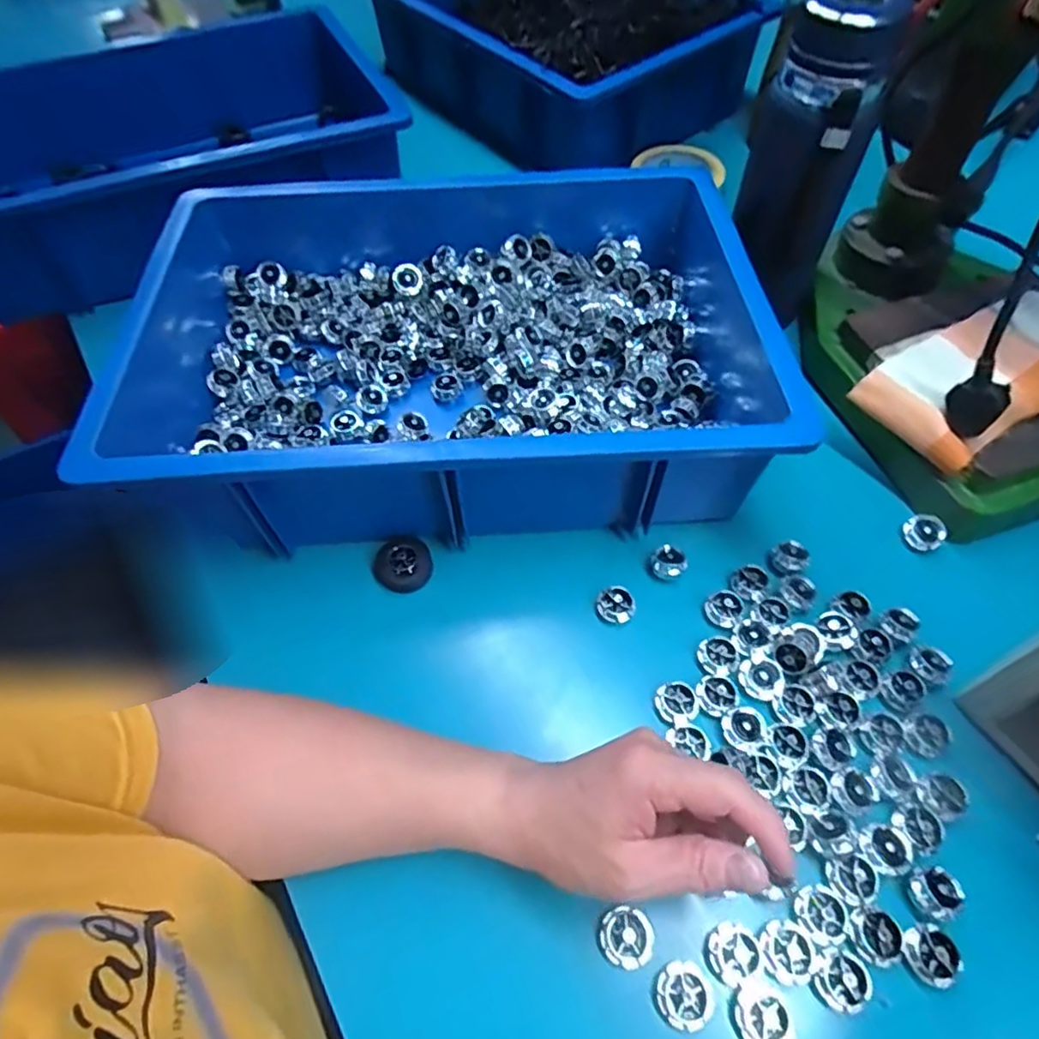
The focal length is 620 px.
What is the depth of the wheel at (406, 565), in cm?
42.8
